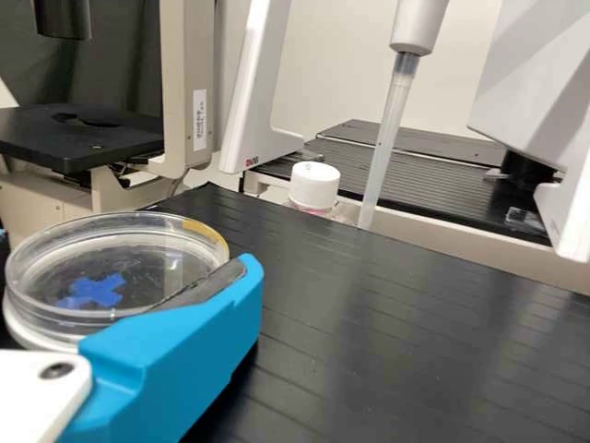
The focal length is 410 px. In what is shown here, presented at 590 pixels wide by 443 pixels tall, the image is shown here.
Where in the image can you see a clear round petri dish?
[166, 264]

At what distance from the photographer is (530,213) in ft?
1.19

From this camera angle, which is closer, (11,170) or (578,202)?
(578,202)

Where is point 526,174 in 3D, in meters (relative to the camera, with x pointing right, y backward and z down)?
(0.245, -0.442, -0.049)

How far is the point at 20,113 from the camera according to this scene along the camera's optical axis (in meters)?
0.42

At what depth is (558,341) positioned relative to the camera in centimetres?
19.0

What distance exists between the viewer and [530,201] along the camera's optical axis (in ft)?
1.35

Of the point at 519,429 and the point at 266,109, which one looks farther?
the point at 266,109

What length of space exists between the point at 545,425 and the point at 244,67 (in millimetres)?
324

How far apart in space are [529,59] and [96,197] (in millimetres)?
429

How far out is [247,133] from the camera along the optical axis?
1.237 feet

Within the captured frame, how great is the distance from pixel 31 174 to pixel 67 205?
0.254 feet

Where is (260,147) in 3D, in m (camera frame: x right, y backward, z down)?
(-0.034, -0.407, -0.072)

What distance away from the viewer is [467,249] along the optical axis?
0.34m

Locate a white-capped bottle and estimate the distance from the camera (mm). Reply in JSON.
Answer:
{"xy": [314, 185], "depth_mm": 312}

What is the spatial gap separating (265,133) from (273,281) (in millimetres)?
232

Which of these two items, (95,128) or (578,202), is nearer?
(578,202)

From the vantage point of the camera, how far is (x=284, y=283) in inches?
8.22

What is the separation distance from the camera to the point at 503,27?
1.657 feet
